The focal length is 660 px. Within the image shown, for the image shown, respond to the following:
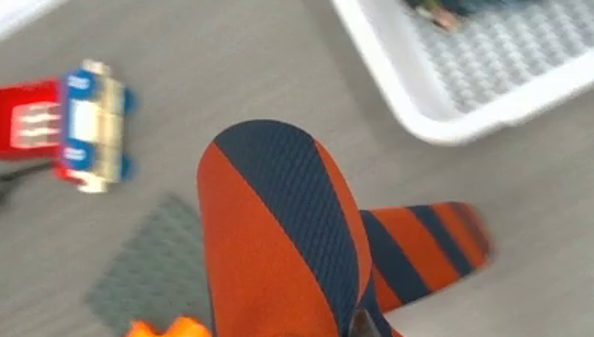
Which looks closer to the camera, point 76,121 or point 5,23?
point 76,121

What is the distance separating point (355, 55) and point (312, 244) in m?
0.48

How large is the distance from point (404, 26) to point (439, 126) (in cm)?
14.6

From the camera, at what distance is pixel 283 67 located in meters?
0.60

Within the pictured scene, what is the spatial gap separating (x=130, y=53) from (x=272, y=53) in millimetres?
145

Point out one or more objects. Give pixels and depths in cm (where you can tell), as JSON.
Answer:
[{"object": "orange-and-black striped tie", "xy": [283, 234]}, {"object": "basket", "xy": [555, 91], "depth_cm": 42.9}]

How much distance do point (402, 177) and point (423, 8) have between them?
0.14 metres

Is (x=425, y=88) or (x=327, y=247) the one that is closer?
(x=327, y=247)

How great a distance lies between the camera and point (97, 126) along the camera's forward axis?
59.1 cm

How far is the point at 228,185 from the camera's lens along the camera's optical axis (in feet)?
0.45

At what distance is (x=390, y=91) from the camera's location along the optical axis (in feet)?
1.48

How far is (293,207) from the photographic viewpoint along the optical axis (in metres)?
0.13

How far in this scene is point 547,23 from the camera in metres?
0.53

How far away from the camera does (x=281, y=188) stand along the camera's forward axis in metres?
0.13

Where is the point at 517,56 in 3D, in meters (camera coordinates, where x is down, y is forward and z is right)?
(-0.090, 0.527, 0.179)

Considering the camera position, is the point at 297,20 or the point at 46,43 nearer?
the point at 297,20

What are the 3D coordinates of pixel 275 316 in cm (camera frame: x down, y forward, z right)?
(2.7, 11.6, -0.4)

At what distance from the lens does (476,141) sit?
53.8 centimetres
